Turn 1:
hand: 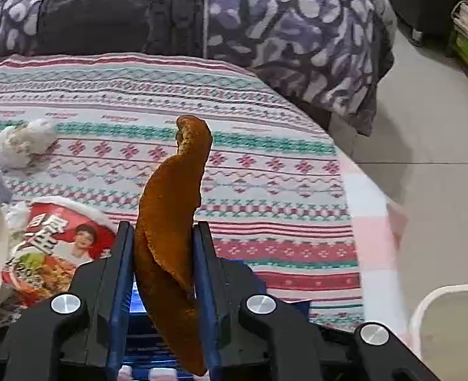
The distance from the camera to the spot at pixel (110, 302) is 8 cm.
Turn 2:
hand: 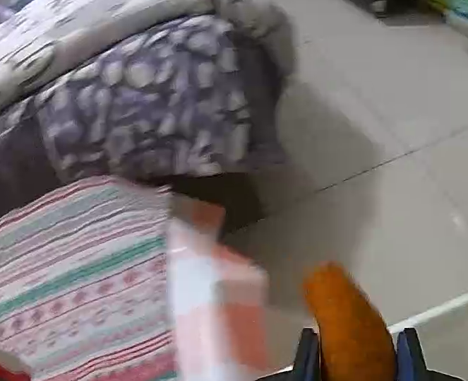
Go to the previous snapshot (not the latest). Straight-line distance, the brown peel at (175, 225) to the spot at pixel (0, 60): 56 cm.
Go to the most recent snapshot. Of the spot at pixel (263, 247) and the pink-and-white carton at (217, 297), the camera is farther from the spot at pixel (263, 247).
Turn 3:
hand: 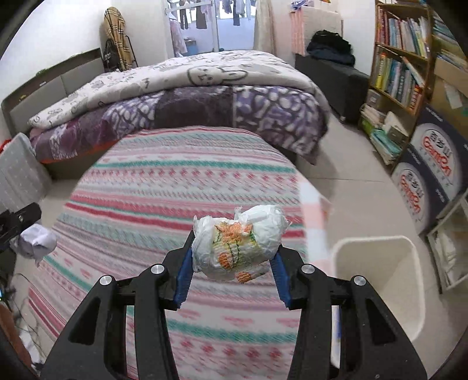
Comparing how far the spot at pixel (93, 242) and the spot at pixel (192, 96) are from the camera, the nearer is the spot at pixel (93, 242).
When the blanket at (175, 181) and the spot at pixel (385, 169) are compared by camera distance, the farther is the spot at pixel (385, 169).
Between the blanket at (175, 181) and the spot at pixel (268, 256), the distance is 31 cm.
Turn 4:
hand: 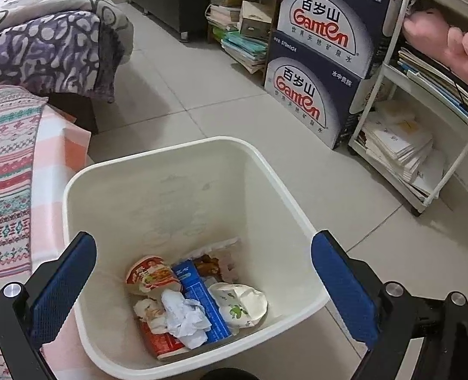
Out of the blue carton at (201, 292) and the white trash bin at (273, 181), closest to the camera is the white trash bin.
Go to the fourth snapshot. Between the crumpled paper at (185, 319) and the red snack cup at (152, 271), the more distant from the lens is the red snack cup.
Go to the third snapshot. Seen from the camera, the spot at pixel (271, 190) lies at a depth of 34 cm.
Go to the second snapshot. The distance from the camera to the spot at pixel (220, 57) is 55 cm.
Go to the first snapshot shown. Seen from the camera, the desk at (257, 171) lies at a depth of 35 cm.
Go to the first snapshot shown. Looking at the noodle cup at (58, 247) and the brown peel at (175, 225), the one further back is the noodle cup.
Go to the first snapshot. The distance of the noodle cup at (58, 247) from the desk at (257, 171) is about 19 cm.
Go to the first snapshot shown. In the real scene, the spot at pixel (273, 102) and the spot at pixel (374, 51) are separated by 24 cm, point to point.
